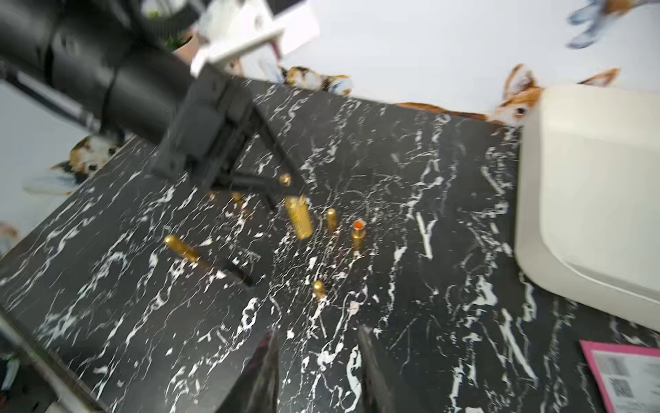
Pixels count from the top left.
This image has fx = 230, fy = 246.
From the look of it, the white tray located at (x=571, y=179) is 40 cm from the camera.
The image puts point (x=414, y=207) at a depth of 41 cm.
The actual distance between point (x=414, y=207) and the white tray located at (x=571, y=179) is close to 27 cm.
